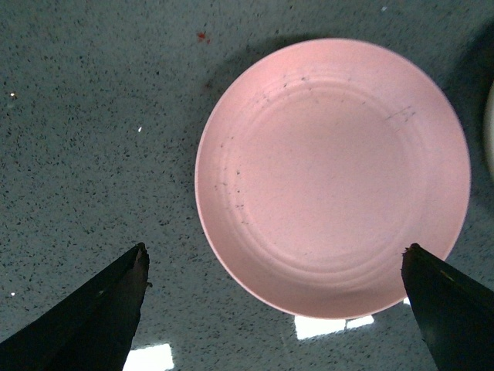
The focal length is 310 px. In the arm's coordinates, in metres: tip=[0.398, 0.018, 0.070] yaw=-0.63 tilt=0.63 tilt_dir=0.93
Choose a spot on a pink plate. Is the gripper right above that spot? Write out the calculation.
Pink plate: pixel (333, 164)
Going straight down, the gripper lands at: (253, 234)
Gap right in the picture ≈ 0.071 m
Gap up in the picture ≈ 0.063 m
Picture right, in the arm's axes = (cos(yaw), sin(yaw)) = (cos(-0.63), sin(-0.63)) = (0.808, -0.589)
Picture up, in the arm's axes = (-sin(yaw), cos(yaw)) = (0.589, 0.808)
Move = gap right · picture right + gap up · picture up = 0.071 · (0.808, -0.589) + 0.063 · (0.589, 0.808) = (0.094, 0.009) m
Goal = tip + move = (0.398, 0.018) + (0.094, 0.009) = (0.492, 0.027) m
Length of the move = √(0.094² + 0.009²) = 0.094 m
Lined up (within 0.02 m)? 0.094 ≥ 0.02, so no
